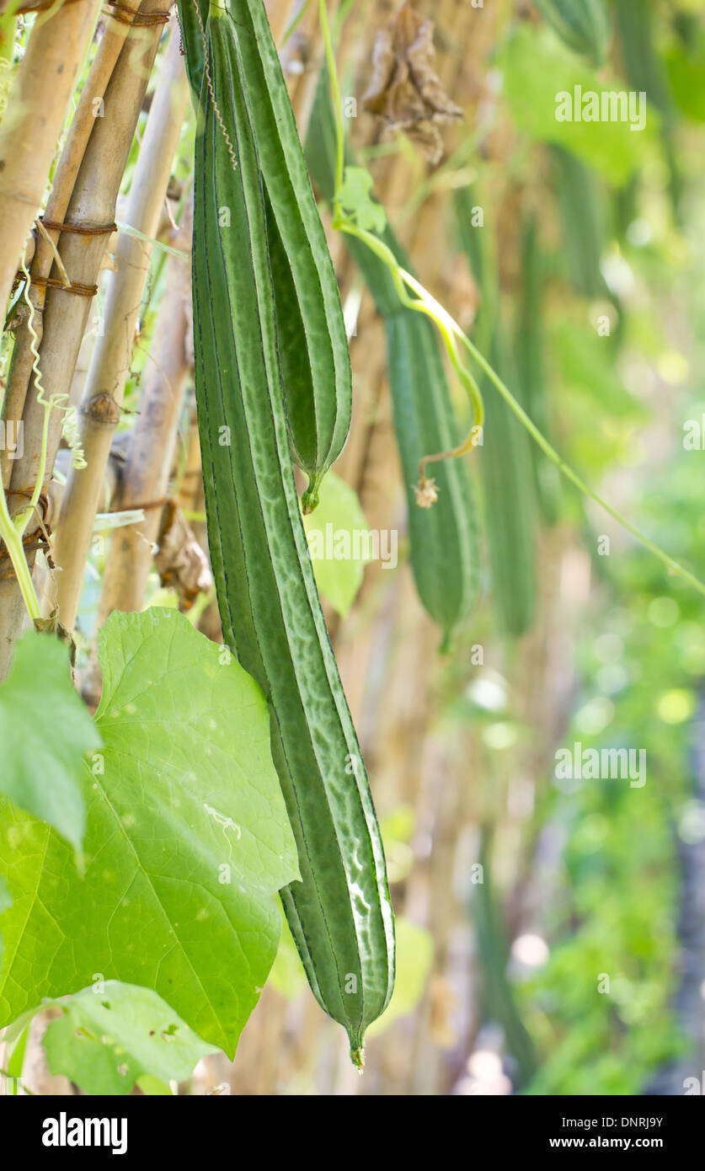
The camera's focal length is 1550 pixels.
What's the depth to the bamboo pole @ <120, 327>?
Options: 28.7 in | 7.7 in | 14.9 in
28.7 in
